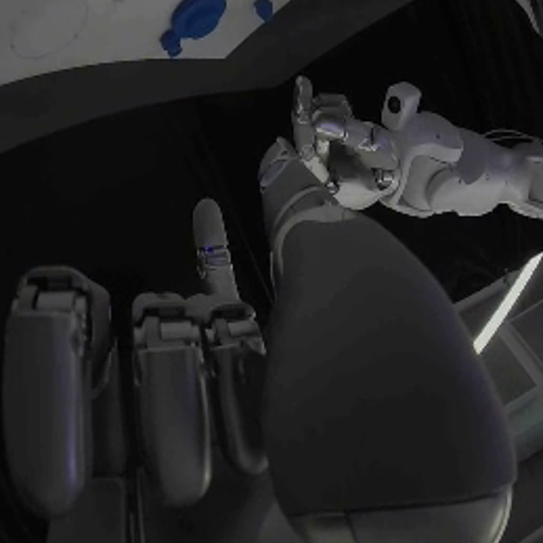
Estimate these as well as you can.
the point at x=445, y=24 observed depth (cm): 87.2
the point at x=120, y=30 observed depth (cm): 21.1
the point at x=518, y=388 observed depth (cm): 160.8
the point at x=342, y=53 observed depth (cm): 90.3
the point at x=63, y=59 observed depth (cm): 19.0
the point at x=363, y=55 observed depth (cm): 91.2
